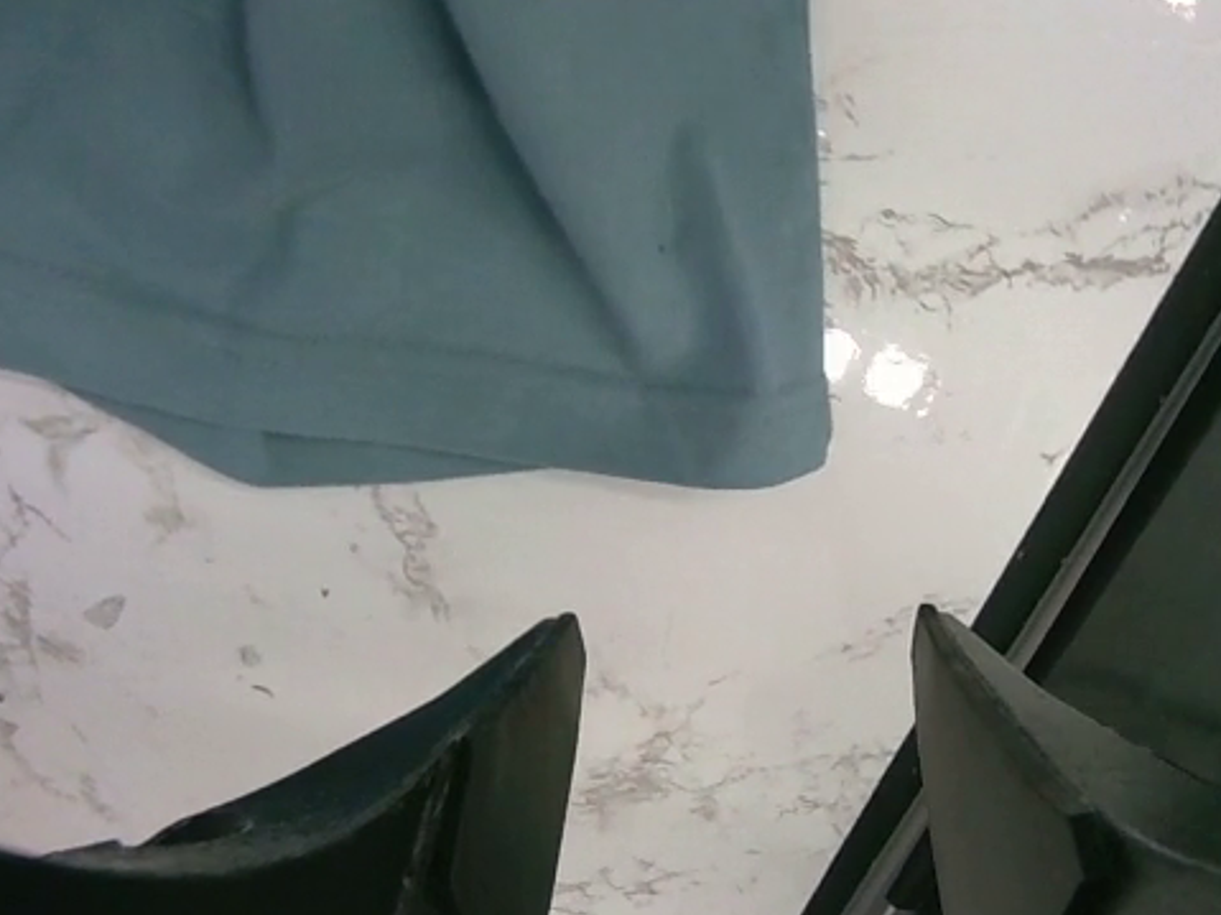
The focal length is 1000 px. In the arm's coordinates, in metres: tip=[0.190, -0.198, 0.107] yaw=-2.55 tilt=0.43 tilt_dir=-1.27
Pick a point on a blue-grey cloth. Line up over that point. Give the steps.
Blue-grey cloth: at (358, 184)
Spot straight below the gripper: (693, 403)
Offset right in the image ≈ -0.068 m
Offset up in the image ≈ 0.051 m
Image right, in the arm's axes = (cos(yaw), sin(yaw)) = (cos(-2.55), sin(-2.55)) = (-0.830, -0.558)
Image up, in the arm's axes = (-sin(yaw), cos(yaw)) = (0.558, -0.830)
Move = offset right × image right + offset up × image up = -0.068 × (-0.830, -0.558) + 0.051 × (0.558, -0.830) = (0.085, -0.004) m
Target = tip + move = (0.190, -0.198) + (0.085, -0.004) = (0.275, -0.202) m
Length of the move = √(0.085² + (-0.004)²) = 0.085 m
Lined up before moving (within 0.02 m)? 0.085 ≥ 0.02, so no
